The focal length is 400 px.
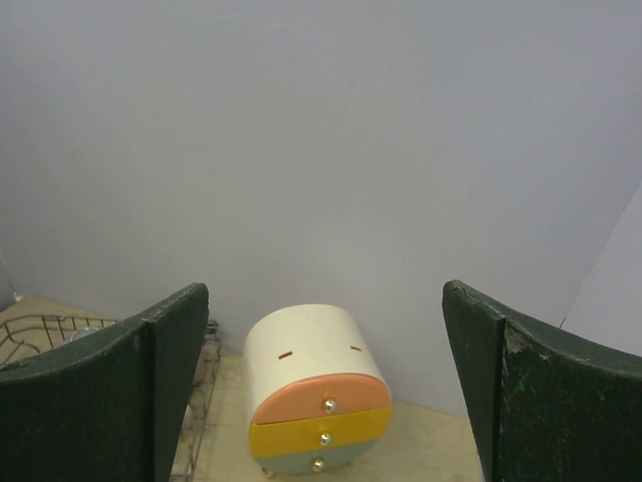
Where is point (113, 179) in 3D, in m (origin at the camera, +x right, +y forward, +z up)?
(-0.417, 0.762, 0.130)

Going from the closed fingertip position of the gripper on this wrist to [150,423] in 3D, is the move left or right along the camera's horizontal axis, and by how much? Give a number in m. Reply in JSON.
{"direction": "left", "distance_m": 0.045}

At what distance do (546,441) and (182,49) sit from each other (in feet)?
2.277

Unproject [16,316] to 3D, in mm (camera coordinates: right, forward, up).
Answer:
(-730, 912, -165)

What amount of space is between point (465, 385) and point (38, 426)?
11.3cm

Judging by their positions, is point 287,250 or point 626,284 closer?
point 626,284

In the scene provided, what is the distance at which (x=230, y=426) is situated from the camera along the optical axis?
75.2cm

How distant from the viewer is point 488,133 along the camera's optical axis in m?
0.571

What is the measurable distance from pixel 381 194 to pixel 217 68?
0.329 m

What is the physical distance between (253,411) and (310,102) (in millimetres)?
472

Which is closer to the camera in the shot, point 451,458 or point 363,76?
point 363,76

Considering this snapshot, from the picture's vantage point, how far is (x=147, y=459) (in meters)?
0.099

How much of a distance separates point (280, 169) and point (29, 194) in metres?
0.576

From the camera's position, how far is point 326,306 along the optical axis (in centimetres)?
71.3

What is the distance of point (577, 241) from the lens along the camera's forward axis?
61.3 centimetres

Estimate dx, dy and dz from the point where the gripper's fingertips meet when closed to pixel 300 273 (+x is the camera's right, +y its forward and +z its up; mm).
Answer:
(-52, 616, -37)

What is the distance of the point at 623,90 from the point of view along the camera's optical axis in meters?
0.509

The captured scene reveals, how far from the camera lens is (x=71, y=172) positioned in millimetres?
775

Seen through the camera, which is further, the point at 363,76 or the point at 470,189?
the point at 470,189

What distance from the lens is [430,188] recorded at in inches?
24.76

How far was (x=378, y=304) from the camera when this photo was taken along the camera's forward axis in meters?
0.759

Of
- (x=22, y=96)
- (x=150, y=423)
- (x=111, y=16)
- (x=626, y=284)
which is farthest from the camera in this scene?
(x=22, y=96)

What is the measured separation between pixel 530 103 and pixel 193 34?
50.7cm

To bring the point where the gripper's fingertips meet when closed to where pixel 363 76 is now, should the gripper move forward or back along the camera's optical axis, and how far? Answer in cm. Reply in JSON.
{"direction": "forward", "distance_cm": 42.4}

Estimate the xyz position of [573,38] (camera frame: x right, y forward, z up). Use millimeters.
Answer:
(312, 494, 263)

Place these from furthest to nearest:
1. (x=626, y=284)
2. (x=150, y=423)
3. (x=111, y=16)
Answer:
(x=111, y=16), (x=626, y=284), (x=150, y=423)

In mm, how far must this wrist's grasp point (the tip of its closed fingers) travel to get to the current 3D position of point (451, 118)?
503
